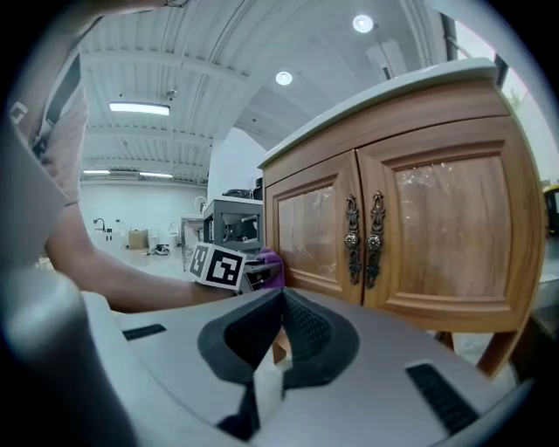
Work out which of the point at <307, 224> and the point at <365, 135> is closer to the camera. Closer: the point at <365, 135>
Which is closer to the camera if you compare the point at <392, 215> and the point at <183, 127>? The point at <392, 215> is in front.
Which is at a greater distance from the camera, the point at <377, 219> or the point at <172, 140>? The point at <172, 140> is further away.
Using depth, how far is the point at <172, 140> from the point at <183, 127>? Roughly is fine. About 45 cm, straight-line.
Can you estimate how far the point at <365, 135> is from the point at <307, 224>? Roughly is fine. About 20 cm.
The point at <241, 186>: less than 240 cm from camera? Nope
